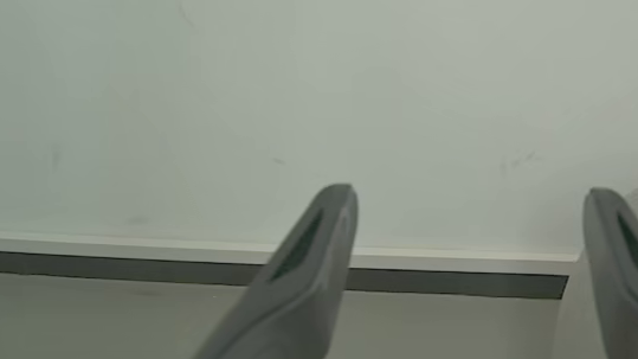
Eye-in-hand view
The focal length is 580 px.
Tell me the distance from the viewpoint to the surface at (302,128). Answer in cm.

70.4cm

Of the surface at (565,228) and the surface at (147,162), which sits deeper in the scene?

The surface at (147,162)

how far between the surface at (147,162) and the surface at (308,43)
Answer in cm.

27.1cm

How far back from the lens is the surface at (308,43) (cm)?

64.6cm

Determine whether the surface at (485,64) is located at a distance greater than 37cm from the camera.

Yes

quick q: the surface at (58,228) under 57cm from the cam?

No

